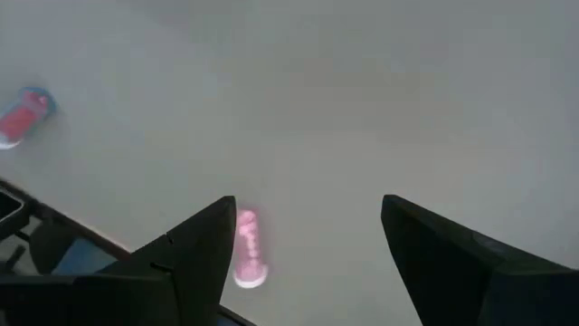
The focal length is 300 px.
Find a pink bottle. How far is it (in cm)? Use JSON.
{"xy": [248, 249], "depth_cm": 24.8}
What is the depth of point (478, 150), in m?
0.18
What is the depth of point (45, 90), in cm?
23.1
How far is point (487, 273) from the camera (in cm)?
6.1
